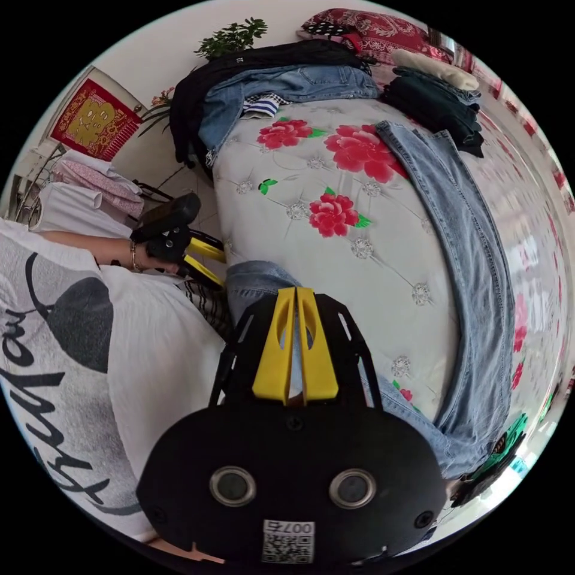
Prompt: What depth would a depth sensor at the camera report for the surface at (315, 374), in centimeters? Answer in a sentence.
Response: I'd estimate 6.5cm.

Prompt: How far does the camera sit from the floral bed cover seen at (335, 265), in centimeters? Tell me briefly.
Response: Approximately 26.2cm.

Prompt: Depth reading at the surface at (295, 260), in centimeters? Answer in a sentence.
Response: The surface at (295, 260) sits about 27.3cm away.

Prompt: Estimate, in the real 3D scene, the distance from the floral bed cover seen at (335, 265) to the surface at (315, 374). Give it in centimeters. Tell me briefly.
Response: Roughly 22.1cm in a straight line.

